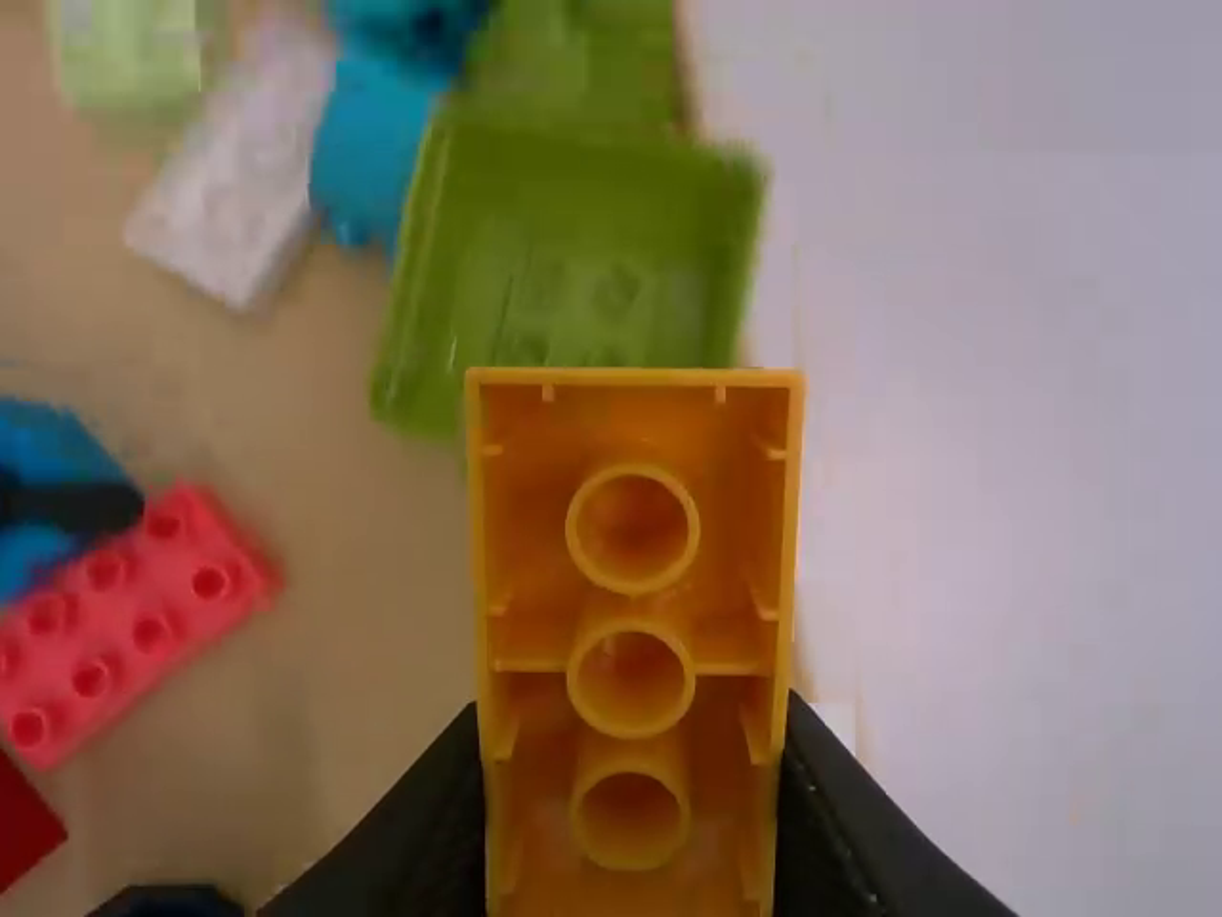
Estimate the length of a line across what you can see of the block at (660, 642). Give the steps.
Physical size ~ 3.3 cm
Endpoints: (478, 642), (789, 642)
Size in the image = 789 - 478 = 311 px
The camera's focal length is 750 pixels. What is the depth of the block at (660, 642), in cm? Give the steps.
Distance = focal length * physical size / size in the image = 750 * 3.3 / 311 = 8.0 cm
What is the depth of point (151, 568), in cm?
16.7
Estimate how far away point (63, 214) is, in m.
0.18
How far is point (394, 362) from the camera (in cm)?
14.4
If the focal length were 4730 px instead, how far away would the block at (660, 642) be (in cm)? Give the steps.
Distance = focal length * physical size / size in the image = 4730 * 3.3 / 311 = 50.2 cm
